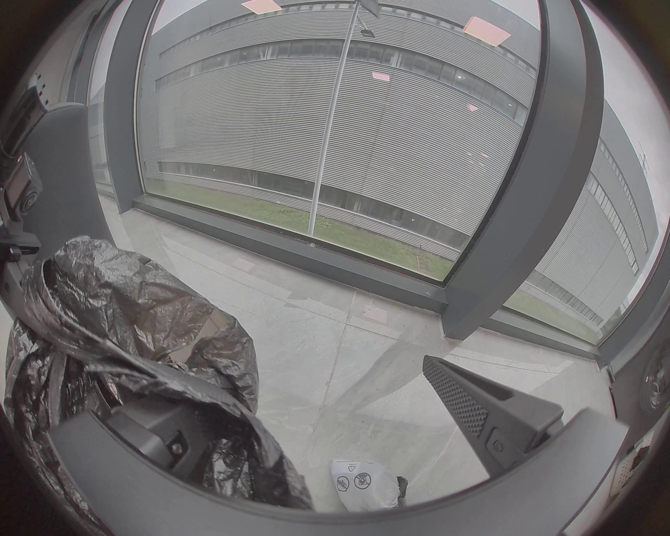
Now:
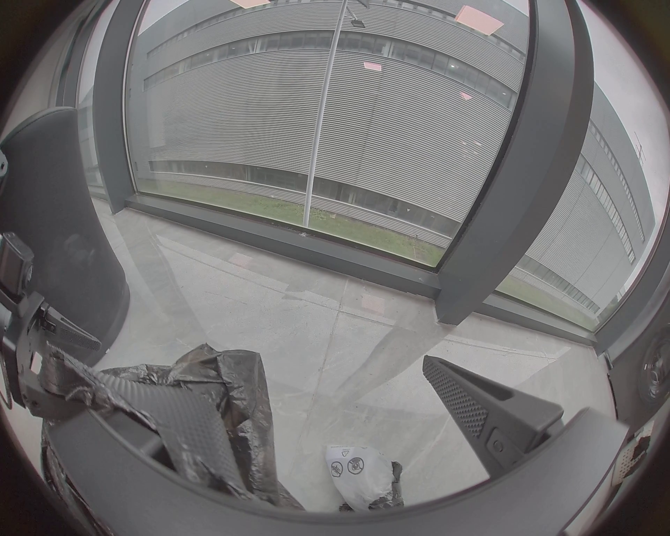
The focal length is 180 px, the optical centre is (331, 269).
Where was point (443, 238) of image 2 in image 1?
[447, 249]
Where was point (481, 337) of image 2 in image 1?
[486, 351]
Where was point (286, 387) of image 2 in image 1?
[292, 401]
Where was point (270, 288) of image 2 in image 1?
[277, 298]
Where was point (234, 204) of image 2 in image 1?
[241, 210]
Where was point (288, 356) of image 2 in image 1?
[295, 369]
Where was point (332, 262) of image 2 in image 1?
[340, 273]
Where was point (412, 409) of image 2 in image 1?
[418, 424]
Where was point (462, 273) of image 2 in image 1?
[470, 288]
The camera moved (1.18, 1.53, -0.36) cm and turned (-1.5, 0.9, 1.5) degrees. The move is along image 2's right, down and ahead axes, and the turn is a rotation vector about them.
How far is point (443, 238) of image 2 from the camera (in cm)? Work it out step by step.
In image 1: (447, 249)
Lens distortion: too large to triangulate
Estimated depth ~ 42.2 cm
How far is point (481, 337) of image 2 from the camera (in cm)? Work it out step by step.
In image 1: (486, 351)
Lens distortion: too large to triangulate
Estimated depth ~ 35.0 cm
